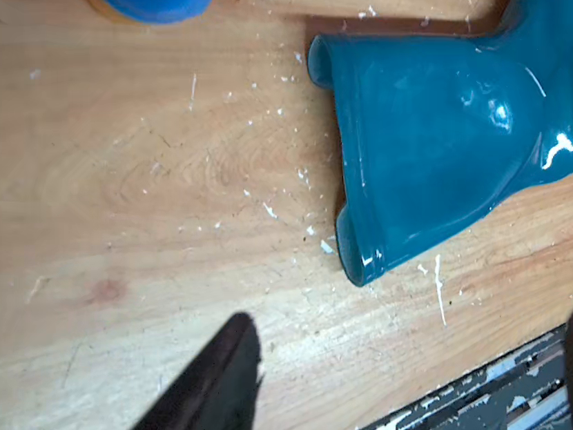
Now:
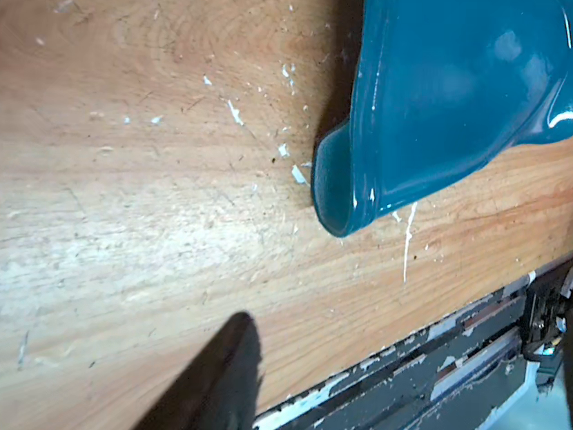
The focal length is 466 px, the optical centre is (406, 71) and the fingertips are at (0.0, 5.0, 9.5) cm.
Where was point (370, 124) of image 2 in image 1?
[364, 197]
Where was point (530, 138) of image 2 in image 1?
[532, 180]
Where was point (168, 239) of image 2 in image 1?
[239, 305]
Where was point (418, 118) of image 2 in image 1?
[407, 185]
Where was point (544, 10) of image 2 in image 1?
[506, 74]
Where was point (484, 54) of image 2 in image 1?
[456, 122]
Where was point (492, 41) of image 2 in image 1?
[459, 110]
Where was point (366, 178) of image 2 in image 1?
[370, 240]
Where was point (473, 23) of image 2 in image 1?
[436, 102]
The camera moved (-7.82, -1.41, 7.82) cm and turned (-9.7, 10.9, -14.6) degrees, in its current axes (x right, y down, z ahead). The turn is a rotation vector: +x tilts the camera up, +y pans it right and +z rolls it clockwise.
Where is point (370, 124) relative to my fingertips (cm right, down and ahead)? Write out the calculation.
Match in image 1: (364, 197)
Lens distortion: small
Corrected for the turn = (364, 197) rotated by (9.7, -10.9, 14.6) degrees = (254, 93)
Shift in x = 254 - 370 = -116 px
Pixels from centre = 254 - 406 = -152 px
Depth = (focal length · move right - pixels from centre · move ahead) / shift = (466 · (-7.82) - (-152) · 7.82) / (-116) = (-3644.12 - (-1188.64)) / (-116) = -2455.48 / (-116) = 21.2 cm
Right of the camera ≈ -1.6 cm
Down from the camera ≈ 2.2 cm
Offset = (right, down, depth) - fingertips = (-1.6, 2.2, 21.2) - (0.0, 5.0, 9.5) = (-1.6, -2.8, 11.7) cm
Between the fingers? no
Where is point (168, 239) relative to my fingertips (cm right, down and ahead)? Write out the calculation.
Match in image 1: (239, 305)
Lens distortion: small
Corrected for the turn = (239, 305) rotated by (9.7, -10.9, 14.6) degrees = (98, 170)
Shift in x = 98 - 168 = -70 px
Pixels from centre = 98 - 406 = -308 px
Depth = (focal length · move right - pixels from centre · move ahead) / shift = (466 · (-7.82) - (-308) · 7.82) / (-70) = (-3644.12 - (-2408.56)) / (-70) = -1235.56 / (-70) = 17.7 cm
Right of the camera ≈ -9.1 cm
Down from the camera ≈ 6.0 cm
Offset = (right, down, depth) - fingertips = (-9.1, 6.0, 17.7) - (0.0, 5.0, 9.5) = (-9.1, 1.0, 8.2) cm
Between the fingers? no
